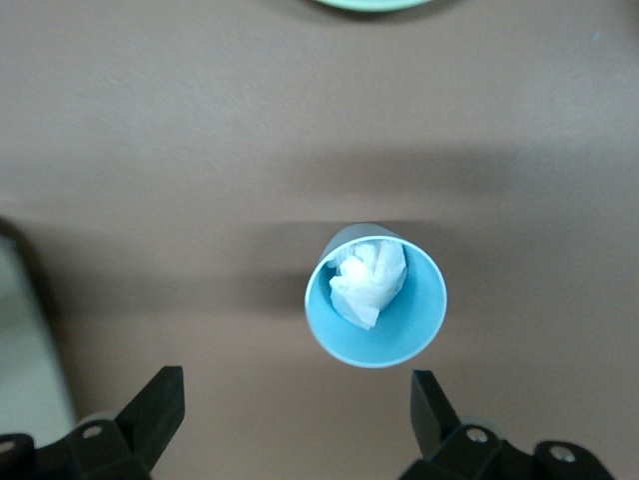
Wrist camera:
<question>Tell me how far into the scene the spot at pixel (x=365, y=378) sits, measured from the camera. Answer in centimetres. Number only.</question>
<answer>31.3</answer>
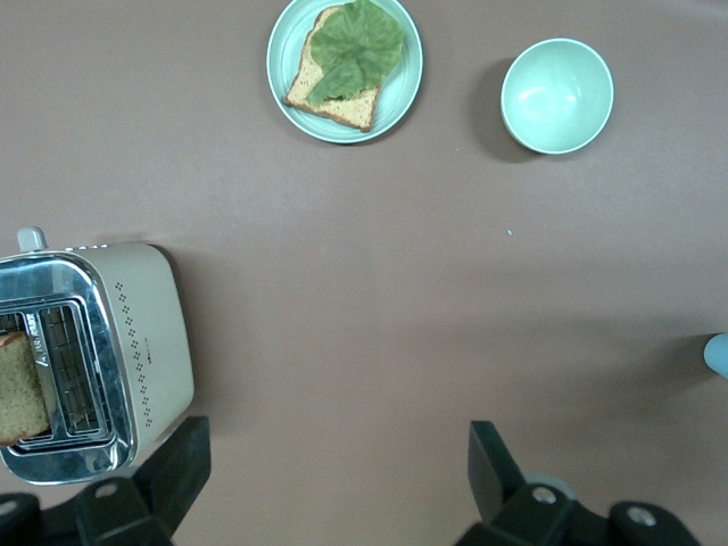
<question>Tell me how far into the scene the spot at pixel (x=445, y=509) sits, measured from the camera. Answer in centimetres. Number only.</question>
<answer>65.4</answer>
